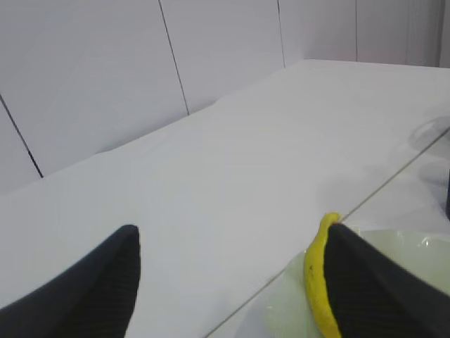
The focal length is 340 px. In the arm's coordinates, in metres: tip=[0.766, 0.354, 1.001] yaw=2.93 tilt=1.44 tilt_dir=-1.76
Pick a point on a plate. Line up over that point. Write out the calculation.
Plate: pixel (422, 253)
Where the gripper would land: below the picture
Error right in the picture ≈ 0.168 m
Error up in the picture ≈ 0.188 m
Picture right, in the arm's axes = (cos(yaw), sin(yaw)) = (cos(2.93), sin(2.93)) = (-0.978, 0.210)
Picture up, in the arm's axes = (-sin(yaw), cos(yaw)) = (-0.210, -0.978)
Move = error right × picture right + error up × picture up = 0.168 × (-0.978, 0.210) + 0.188 × (-0.210, -0.978) = (-0.204, -0.149) m
Target = tip + move = (0.766, 0.354) + (-0.204, -0.149) = (0.562, 0.205) m
Distance to move = √((-0.204)² + (-0.149)²) = 0.253 m
Lined up already (within 0.02 m)? 0.253 ≥ 0.02, so no
